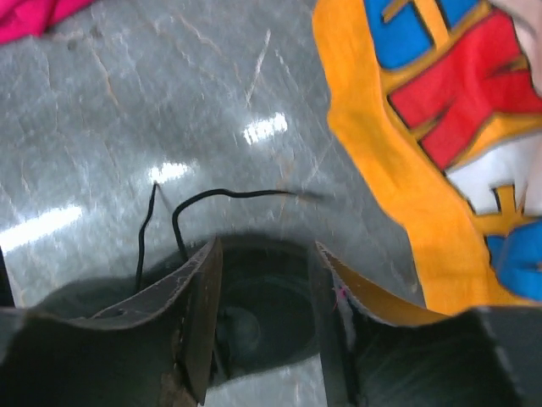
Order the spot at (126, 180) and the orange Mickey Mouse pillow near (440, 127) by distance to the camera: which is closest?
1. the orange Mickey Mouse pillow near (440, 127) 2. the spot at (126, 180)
1. the orange Mickey Mouse pillow near (440, 127)

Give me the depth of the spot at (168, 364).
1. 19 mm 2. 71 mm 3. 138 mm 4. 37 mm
2. 71 mm

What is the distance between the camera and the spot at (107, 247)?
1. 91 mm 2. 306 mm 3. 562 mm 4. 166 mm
2. 306 mm

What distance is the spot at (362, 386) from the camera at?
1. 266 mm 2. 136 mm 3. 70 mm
3. 70 mm

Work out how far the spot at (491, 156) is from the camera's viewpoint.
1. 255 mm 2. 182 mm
2. 182 mm

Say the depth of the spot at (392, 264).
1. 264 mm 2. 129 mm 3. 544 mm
1. 264 mm

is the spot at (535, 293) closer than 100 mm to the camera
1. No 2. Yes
1. No

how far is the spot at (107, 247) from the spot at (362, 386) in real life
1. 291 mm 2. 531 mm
1. 291 mm

